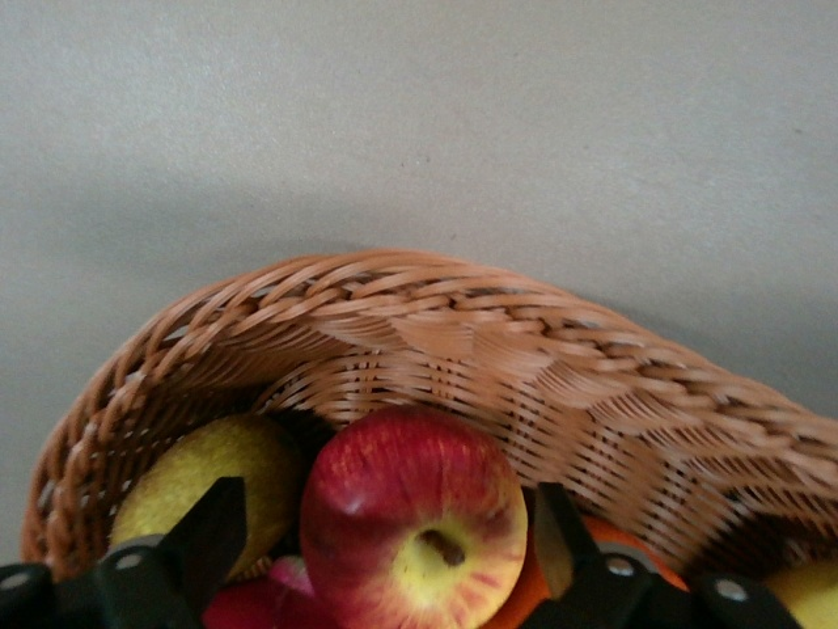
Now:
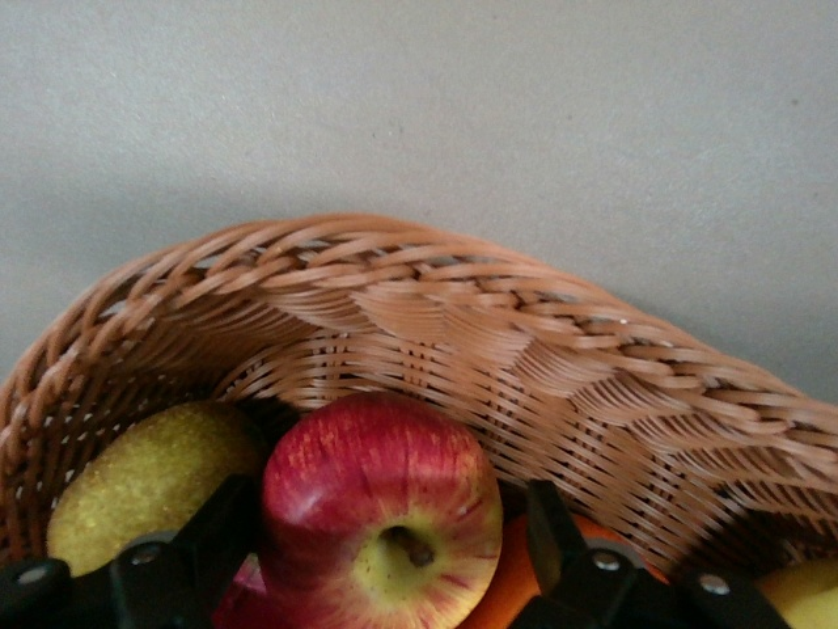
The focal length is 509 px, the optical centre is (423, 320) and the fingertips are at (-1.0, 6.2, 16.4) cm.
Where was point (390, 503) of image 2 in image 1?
[426, 508]
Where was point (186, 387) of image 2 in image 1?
[230, 402]
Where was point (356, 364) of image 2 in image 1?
[387, 379]
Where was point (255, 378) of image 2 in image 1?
[293, 392]
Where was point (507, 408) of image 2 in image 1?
[528, 418]
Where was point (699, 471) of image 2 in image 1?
[710, 476]
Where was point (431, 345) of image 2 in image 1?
[457, 360]
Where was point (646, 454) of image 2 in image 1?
[659, 460]
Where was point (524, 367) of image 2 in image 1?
[546, 382]
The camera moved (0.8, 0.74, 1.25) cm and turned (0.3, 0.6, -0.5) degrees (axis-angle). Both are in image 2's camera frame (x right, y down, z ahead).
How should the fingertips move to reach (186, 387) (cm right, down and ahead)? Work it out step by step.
Match in image 1: (230, 402)
Lens distortion: small
With the camera's turn undone = (230, 402) rotated by (-0.3, -0.6, 0.5) degrees = (223, 403)
Parallax in x = 223 - 186 = 37 px
Pixels from centre = 223 - 423 = -200 px
Depth = (focal length * move right - pixels from centre * move ahead) / parallax = (509 * 0.8 - (-200) * 1.25) / 37 = (407.2 - (-250)) / 37 = 657.2 / 37 = 17.8 cm
Right of the camera = (x - centre x) * depth / focal length = (186 - 423) * 17.8 / 509 = -8.3 cm
Down from the camera = (y - centre y) * depth / focal length = (387 - 320) * 17.8 / 509 = 2.3 cm
Offset = (right, down, depth) - fingertips = (-8.3, 2.3, 17.8) - (-1.0, 6.2, 16.4) = (-7.3, -3.9, 1.4) cm
Would the fingertips close on that exact spot? no
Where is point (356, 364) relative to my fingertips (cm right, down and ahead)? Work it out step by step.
Match in image 1: (387, 379)
Lens distortion: small
With the camera's turn undone = (387, 379) rotated by (-0.3, -0.6, 0.5) degrees = (381, 381)
Parallax in x = 381 - 356 = 25 px
Pixels from centre = 381 - 423 = -42 px
Depth = (focal length * move right - pixels from centre * move ahead) / parallax = (509 * 0.8 - (-42) * 1.25) / 25 = (407.2 - (-52.5)) / 25 = 459.7 / 25 = 18.4 cm
Right of the camera = (x - centre x) * depth / focal length = (356 - 423) * 18.4 / 509 = -2.4 cm
Down from the camera = (y - centre y) * depth / focal length = (364 - 320) * 18.4 / 509 = 1.6 cm
Offset = (right, down, depth) - fingertips = (-2.4, 1.6, 18.4) - (-1.0, 6.2, 16.4) = (-1.4, -4.6, 2.0) cm
Would the fingertips close on that exact spot? no
